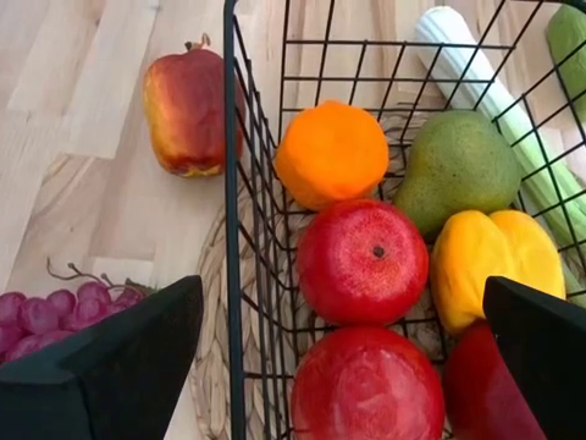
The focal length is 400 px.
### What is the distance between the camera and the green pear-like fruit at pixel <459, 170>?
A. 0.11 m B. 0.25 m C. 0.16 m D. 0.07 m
B

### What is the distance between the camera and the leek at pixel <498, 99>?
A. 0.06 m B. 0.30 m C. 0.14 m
B

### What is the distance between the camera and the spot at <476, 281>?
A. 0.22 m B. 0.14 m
A

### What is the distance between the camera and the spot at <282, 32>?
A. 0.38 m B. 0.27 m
A

